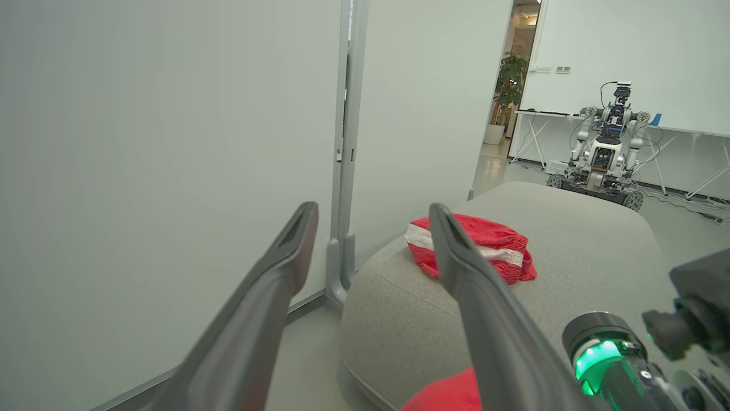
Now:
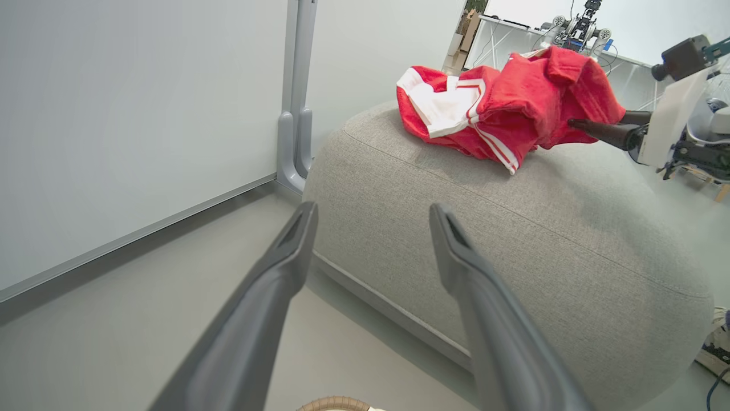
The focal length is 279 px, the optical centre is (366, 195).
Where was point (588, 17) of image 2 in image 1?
[621, 104]
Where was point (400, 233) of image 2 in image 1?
[415, 359]
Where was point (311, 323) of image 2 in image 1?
out of view
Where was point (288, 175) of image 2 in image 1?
[335, 291]
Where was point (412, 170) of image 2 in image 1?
[420, 304]
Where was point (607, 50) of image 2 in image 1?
[656, 125]
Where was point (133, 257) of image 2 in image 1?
hidden
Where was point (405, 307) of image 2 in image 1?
out of view
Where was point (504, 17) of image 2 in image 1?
[540, 109]
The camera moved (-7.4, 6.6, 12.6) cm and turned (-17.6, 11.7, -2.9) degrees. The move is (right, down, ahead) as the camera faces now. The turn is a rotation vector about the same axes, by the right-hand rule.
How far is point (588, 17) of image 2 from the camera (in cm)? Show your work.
Same point in image 1: (621, 104)
Lens distortion: too large to triangulate
Depth by eye ≈ 187.6 cm
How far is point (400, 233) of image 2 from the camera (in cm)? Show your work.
Same point in image 1: (415, 359)
Lens distortion: small
Without the rotation = (415, 359) rotated by (17.6, -11.7, 2.9) degrees = (350, 258)
Shift in x = 350 − 400 = -50 px
Pixels from centre = 350 − 366 = -16 px
Depth = (focal length × move right − pixels from centre × move ahead) / shift = (279 × (-7.4) − (-16) × 12.6) / (-50) = (-2064.6 − (-201.6)) / (-50) = -1863 / (-50) = 37.3 cm
